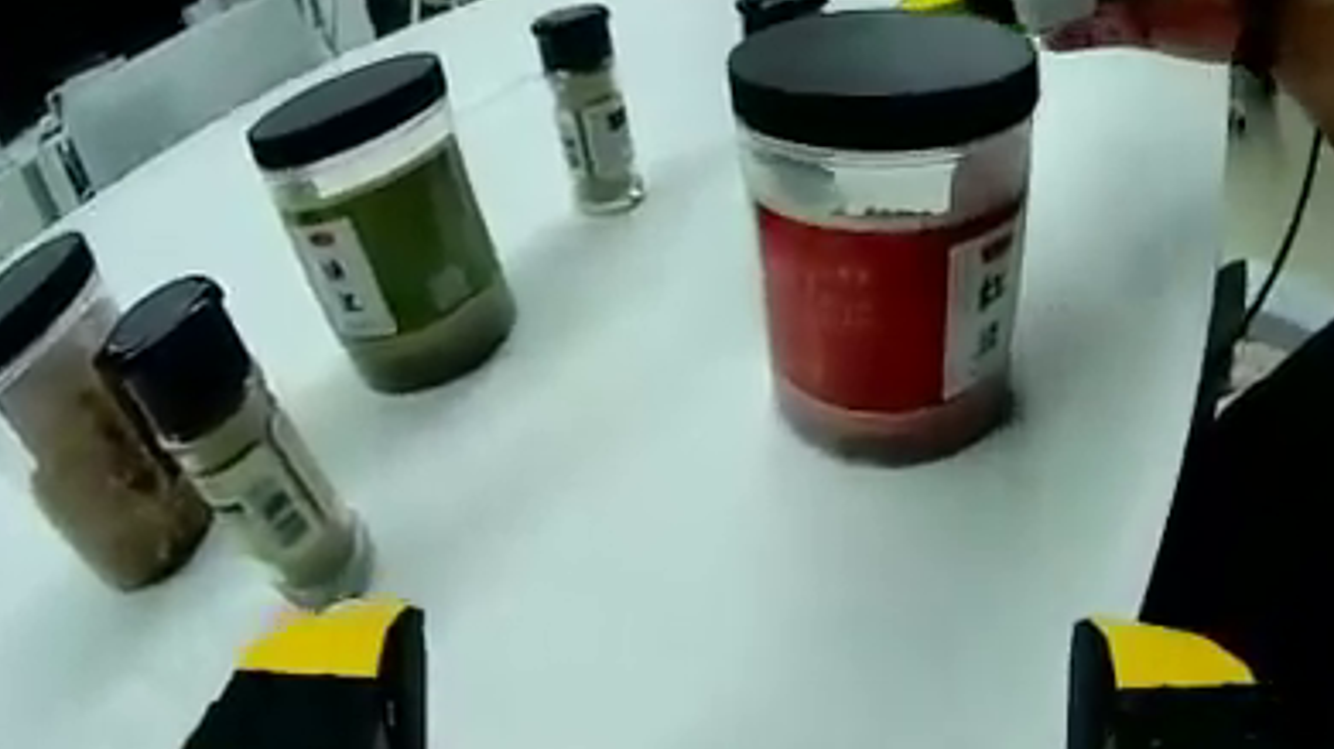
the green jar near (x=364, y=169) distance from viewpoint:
23 cm
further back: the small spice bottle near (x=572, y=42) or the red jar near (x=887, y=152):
The small spice bottle
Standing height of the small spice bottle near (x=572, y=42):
11 cm
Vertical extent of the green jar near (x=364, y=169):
12 cm
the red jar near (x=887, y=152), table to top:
12 cm
